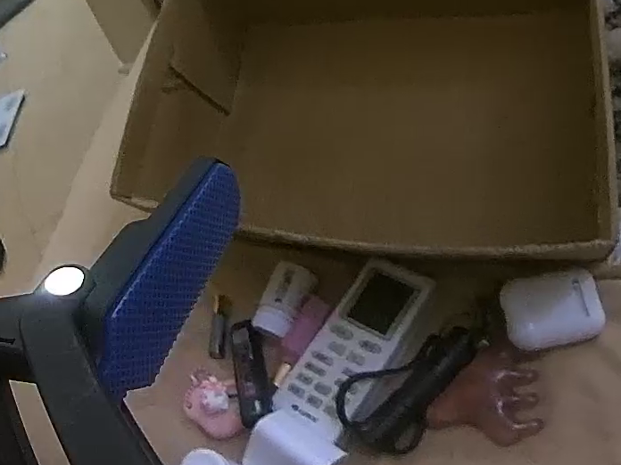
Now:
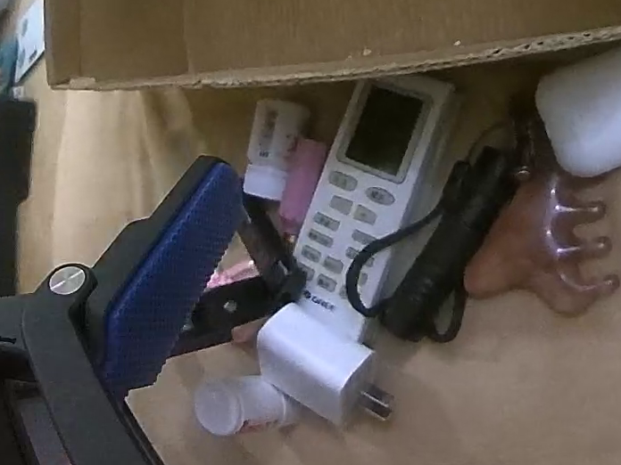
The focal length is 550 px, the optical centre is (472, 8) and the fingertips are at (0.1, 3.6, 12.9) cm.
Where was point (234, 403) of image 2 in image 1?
out of view
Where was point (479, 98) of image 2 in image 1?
[454, 294]
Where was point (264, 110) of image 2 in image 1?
[283, 269]
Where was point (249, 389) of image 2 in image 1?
out of view
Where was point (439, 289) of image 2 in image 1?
[406, 416]
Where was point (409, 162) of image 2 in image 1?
[395, 327]
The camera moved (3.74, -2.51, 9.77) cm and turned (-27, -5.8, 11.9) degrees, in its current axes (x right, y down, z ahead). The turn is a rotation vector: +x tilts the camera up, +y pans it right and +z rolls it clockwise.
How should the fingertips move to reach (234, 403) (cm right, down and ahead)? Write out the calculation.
Same point in image 1: out of view, so can't triangulate
Depth by eye ≈ 16.1 cm
Right of the camera ≈ -9.5 cm
Down from the camera ≈ 15.7 cm
Offset = (right, down, depth) - fingertips = (-9.5, 15.7, 16.1) - (0.1, 3.6, 12.9) = (-9.6, 12.1, 3.2) cm
Between the fingers? no
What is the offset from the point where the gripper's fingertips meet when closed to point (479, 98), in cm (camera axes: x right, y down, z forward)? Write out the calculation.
Same point in image 1: (454, 294)
Lens distortion: too large to triangulate
Depth by eye ≈ 23.0 cm
Right of the camera = (x - centre x) × depth / focal length = (479 - 472) × 23.0 / 550 = 0.3 cm
Down from the camera = (y - centre y) × depth / focal length = (98 - 8) × 23.0 / 550 = 3.8 cm
Offset = (right, down, depth) - fingertips = (0.3, 3.8, 23.0) - (0.1, 3.6, 12.9) = (0.2, 0.2, 10.1) cm
Between the fingers? no
